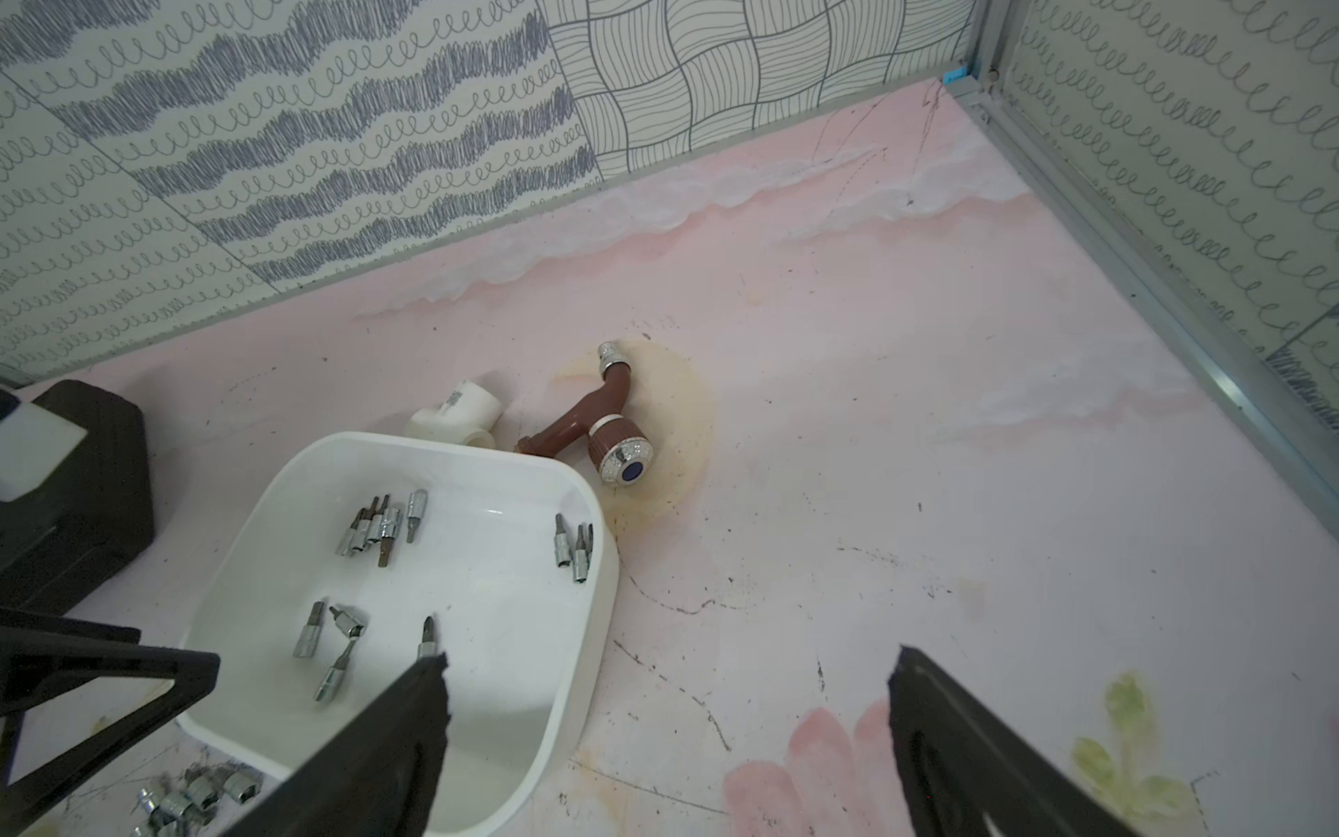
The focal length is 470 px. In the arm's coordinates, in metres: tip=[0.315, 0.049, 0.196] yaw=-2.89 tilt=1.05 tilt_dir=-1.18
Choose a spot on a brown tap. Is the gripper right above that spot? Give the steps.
Brown tap: pixel (613, 427)
Spot straight below the gripper: (746, 712)
Error right in the image ≈ -0.069 m
Error up in the image ≈ 0.147 m
Image right, in the arm's axes = (cos(yaw), sin(yaw)) = (cos(-2.89), sin(-2.89)) = (-0.969, -0.249)
Image up, in the arm's axes = (-sin(yaw), cos(yaw)) = (0.249, -0.969)
Move = error right × image right + error up × image up = -0.069 × (-0.969, -0.249) + 0.147 × (0.249, -0.969) = (0.103, -0.125) m
New position = tip + move = (0.315, 0.049) + (0.103, -0.125) = (0.418, -0.076) m
Distance to move = √(0.103² + (-0.125)²) = 0.162 m
Lined up (within 0.02 m)? 0.162 ≥ 0.02, so no
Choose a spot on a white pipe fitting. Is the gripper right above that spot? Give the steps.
White pipe fitting: pixel (457, 416)
Spot straight below the gripper: (746, 712)
Error right in the image ≈ -0.189 m
Error up in the image ≈ 0.170 m
Image right, in the arm's axes = (cos(yaw), sin(yaw)) = (cos(-2.89), sin(-2.89)) = (-0.969, -0.249)
Image up, in the arm's axes = (-sin(yaw), cos(yaw)) = (0.249, -0.969)
Move = error right × image right + error up × image up = -0.189 × (-0.969, -0.249) + 0.170 × (0.249, -0.969) = (0.225, -0.118) m
New position = tip + move = (0.315, 0.049) + (0.225, -0.118) = (0.540, -0.069) m
Distance to move = √(0.225² + (-0.118)²) = 0.254 m
Lined up (within 0.02 m)? 0.254 ≥ 0.02, so no
